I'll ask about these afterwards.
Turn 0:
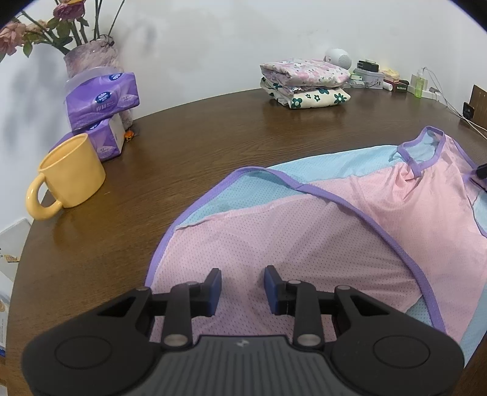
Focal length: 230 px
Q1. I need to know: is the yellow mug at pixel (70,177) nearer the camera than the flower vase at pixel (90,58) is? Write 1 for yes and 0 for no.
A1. 1

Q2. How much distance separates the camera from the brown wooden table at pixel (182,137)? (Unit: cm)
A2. 37.2 cm

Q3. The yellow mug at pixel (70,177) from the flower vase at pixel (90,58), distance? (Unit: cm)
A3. 28.5 cm

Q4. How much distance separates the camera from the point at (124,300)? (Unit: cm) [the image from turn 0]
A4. 7.9 cm

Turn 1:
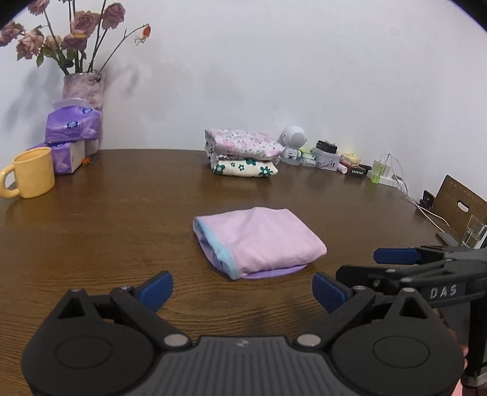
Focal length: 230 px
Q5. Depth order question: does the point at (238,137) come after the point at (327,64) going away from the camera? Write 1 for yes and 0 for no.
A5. 0

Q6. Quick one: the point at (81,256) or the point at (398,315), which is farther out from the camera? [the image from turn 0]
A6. The point at (81,256)

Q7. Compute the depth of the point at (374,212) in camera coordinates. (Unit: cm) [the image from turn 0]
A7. 20.4 cm

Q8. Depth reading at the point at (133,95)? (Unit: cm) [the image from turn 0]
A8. 32.9 cm

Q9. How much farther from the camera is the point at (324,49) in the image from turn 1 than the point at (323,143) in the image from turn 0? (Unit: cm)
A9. 30.3 cm

